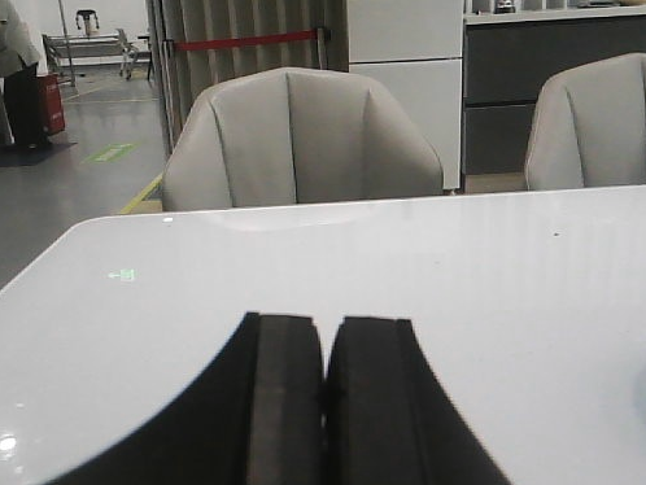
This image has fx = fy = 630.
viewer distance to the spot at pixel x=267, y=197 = 117.7 cm
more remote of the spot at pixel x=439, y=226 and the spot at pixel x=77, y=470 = The spot at pixel x=439, y=226
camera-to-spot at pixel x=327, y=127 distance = 116.9 cm
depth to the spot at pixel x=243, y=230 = 82.2 cm
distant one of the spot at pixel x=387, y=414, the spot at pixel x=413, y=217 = The spot at pixel x=413, y=217
